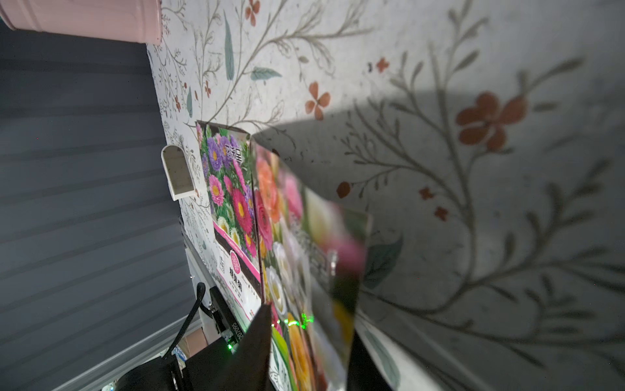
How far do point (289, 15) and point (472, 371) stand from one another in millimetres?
134

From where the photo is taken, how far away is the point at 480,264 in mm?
59

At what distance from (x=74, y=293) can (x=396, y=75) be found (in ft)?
2.028

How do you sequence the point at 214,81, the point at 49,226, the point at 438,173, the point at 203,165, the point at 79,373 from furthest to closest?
the point at 79,373
the point at 49,226
the point at 203,165
the point at 214,81
the point at 438,173

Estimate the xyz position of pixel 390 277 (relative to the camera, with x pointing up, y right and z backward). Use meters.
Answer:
(-0.030, 0.033, -0.081)

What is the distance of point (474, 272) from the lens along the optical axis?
2.37 inches

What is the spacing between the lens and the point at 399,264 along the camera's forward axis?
0.077m

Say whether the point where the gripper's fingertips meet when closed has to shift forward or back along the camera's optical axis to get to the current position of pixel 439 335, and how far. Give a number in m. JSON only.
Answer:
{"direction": "back", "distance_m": 0.023}

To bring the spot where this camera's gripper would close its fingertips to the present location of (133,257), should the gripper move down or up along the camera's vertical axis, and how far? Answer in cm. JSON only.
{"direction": "down", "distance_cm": 7.8}

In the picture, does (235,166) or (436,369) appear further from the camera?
(235,166)

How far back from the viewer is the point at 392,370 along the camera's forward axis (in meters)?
0.091

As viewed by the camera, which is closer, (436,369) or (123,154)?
(436,369)

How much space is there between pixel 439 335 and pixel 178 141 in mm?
330

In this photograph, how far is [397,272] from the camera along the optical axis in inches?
3.08

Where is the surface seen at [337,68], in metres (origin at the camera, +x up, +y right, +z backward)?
(0.041, 0.013, -0.079)

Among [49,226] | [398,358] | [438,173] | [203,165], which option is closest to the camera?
[438,173]

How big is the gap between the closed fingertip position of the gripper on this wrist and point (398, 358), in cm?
4.0

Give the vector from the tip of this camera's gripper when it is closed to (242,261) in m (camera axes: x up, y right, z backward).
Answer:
(-0.011, -0.057, -0.110)

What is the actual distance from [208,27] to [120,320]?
610mm

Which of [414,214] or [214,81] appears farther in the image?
[214,81]

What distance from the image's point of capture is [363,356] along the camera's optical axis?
0.069 meters

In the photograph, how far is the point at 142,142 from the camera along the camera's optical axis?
0.397 metres

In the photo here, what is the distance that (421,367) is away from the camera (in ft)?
0.263

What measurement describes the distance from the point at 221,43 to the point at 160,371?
1.017 ft

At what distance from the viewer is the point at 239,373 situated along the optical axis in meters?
0.062

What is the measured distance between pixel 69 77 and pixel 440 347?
49.8cm

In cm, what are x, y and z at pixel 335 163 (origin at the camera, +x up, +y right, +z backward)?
(1.1, 1.3, -9.0)
